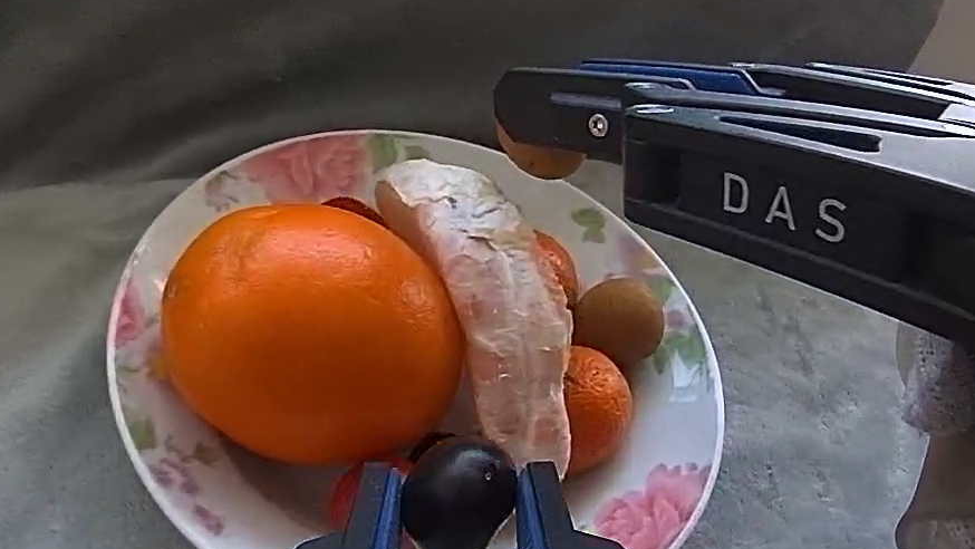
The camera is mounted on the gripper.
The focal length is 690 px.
**Quick one: is the small dark purple fruit seen at (457,499) under 4 cm wide? Write 1 for yes and 0 for no.**
1

**So how far away from us is the small dark purple fruit seen at (457,499) in this picture? Tell me briefly.**
Somewhere near 10.9 cm.

